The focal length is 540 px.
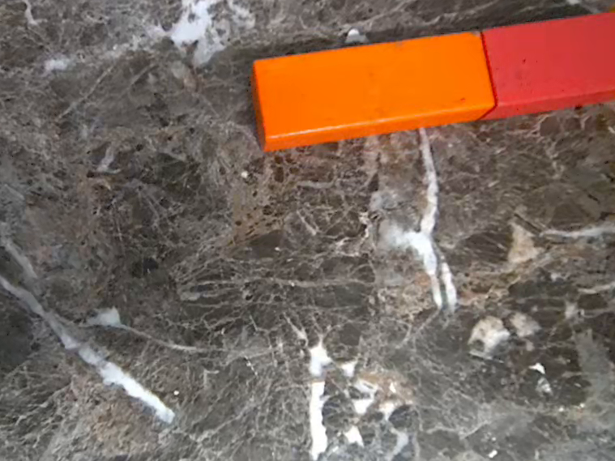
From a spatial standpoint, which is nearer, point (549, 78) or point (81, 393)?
point (81, 393)

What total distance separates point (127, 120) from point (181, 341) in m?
0.08

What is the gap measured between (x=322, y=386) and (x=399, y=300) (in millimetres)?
43

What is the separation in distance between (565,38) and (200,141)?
146 mm

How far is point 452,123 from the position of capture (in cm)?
23.0

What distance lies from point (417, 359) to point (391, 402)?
0.02 meters

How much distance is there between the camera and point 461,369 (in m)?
0.21

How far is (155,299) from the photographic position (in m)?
0.20

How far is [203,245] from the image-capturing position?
20.3 cm

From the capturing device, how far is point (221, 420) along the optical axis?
0.19m

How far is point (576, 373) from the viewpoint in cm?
22.1

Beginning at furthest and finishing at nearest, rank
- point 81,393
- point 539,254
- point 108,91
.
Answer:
point 539,254
point 108,91
point 81,393

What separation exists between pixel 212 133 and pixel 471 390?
135 mm

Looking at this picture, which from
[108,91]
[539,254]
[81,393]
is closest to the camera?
[81,393]

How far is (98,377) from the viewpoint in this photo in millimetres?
187

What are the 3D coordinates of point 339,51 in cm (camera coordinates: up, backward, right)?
(6.2, -21.1, 1.1)

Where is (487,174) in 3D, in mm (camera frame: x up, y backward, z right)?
(20, -229, 70)

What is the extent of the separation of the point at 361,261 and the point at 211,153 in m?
0.07

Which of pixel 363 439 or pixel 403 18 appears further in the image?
pixel 403 18

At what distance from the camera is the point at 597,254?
232 millimetres

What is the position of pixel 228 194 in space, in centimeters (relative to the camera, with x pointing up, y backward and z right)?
(1.2, -20.8, -3.1)

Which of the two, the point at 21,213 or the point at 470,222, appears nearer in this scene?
the point at 21,213

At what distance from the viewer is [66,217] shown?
195mm
